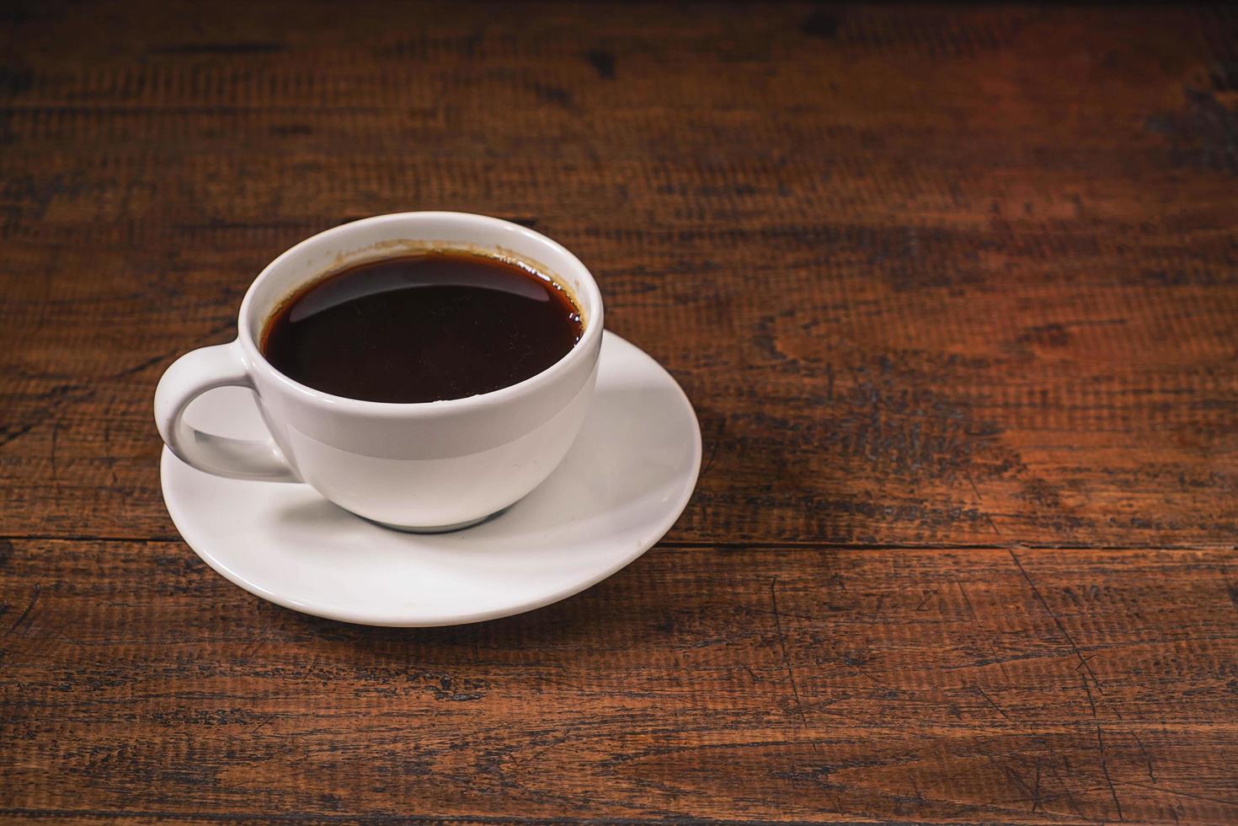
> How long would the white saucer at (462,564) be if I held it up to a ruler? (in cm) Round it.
Approximately 14 centimeters.
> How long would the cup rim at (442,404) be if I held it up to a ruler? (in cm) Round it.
Approximately 9 centimeters.
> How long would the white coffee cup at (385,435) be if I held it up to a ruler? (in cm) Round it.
Approximately 12 centimeters.
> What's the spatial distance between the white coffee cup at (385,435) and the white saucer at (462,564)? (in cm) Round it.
Approximately 5 centimeters.
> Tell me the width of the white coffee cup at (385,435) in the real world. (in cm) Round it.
Approximately 8 centimeters.
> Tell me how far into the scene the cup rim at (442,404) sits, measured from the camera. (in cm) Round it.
Approximately 45 centimeters.
